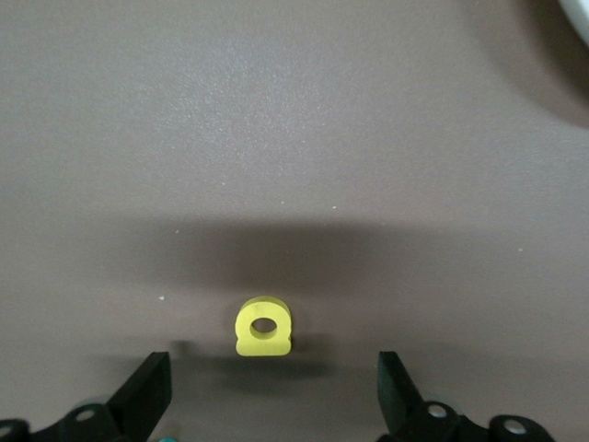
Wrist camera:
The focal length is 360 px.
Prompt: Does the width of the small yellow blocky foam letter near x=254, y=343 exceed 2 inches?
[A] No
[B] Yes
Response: A

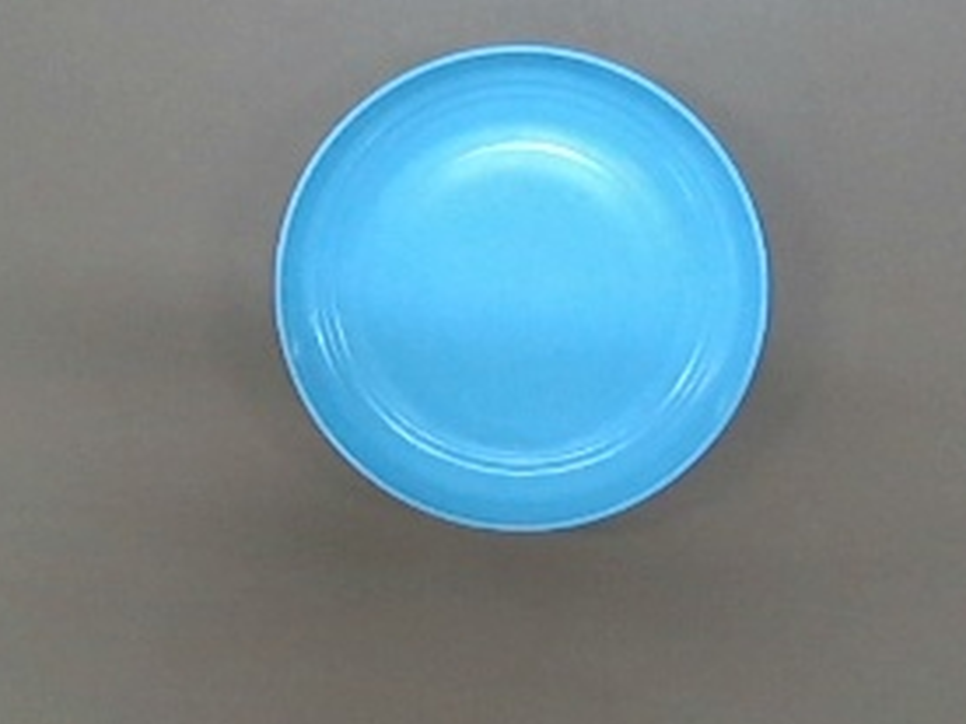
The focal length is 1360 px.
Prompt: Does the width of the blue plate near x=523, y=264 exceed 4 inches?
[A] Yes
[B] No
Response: A

